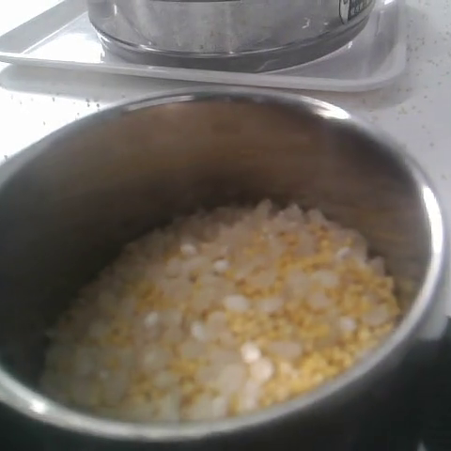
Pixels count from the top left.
Does the tray seen at 59,38 lie left or right of the jaws? Tell me briefly. Answer: Easy: left.
Does the robot need to move its hand up or down, as its camera sees things, to point at the tray seen at 59,38? Tell me briefly. Answer: Direction: up.
Teleop check — nudging the hand 4 in forward, would it still be short of the tray seen at 59,38? True or false? Answer: true
